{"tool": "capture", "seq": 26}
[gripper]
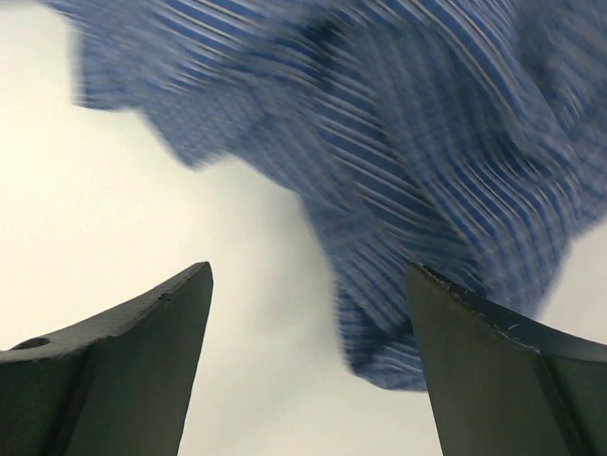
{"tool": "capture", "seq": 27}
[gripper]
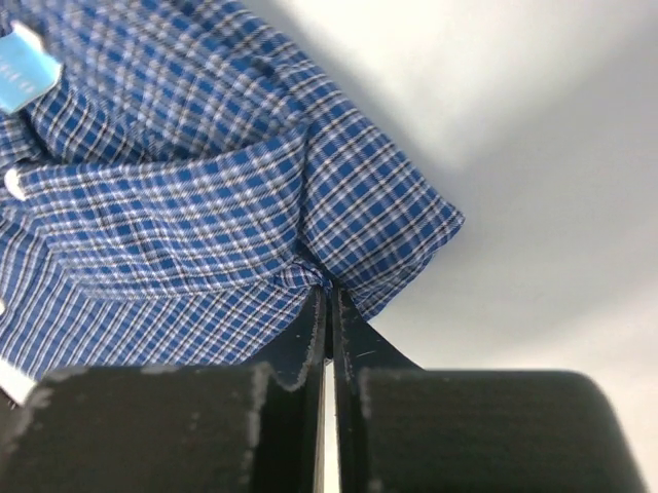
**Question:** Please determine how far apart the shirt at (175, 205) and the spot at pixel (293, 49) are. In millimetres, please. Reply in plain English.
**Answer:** Roughly 68 millimeters in a straight line.

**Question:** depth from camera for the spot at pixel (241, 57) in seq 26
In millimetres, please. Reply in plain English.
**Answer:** Maybe 194 millimeters.

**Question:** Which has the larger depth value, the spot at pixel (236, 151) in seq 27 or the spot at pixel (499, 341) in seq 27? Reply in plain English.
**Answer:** It's the spot at pixel (499, 341) in seq 27.

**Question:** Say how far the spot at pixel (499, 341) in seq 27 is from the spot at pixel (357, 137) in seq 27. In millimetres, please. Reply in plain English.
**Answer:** Close to 95 millimeters.

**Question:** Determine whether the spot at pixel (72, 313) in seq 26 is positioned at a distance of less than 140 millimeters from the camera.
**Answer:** No.

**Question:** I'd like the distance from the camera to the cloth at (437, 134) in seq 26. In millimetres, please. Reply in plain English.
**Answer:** 190 millimeters or so.

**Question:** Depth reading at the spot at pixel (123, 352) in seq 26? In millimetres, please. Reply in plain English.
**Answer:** Roughly 83 millimeters.

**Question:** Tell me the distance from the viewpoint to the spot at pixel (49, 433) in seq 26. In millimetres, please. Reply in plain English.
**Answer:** It's 64 millimeters away.

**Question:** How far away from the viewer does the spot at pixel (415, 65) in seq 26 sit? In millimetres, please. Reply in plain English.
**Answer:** It's roughly 182 millimeters from the lens.

